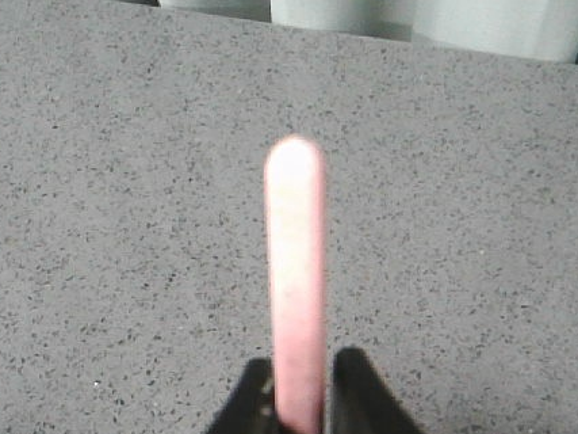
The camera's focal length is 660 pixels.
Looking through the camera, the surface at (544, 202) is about 32.8 cm away.
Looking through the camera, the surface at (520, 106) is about 36.5 cm away.
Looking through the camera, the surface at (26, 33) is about 43.7 cm away.
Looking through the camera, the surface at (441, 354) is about 28.8 cm away.
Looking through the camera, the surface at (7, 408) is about 29.1 cm away.
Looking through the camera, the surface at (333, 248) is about 32.3 cm away.
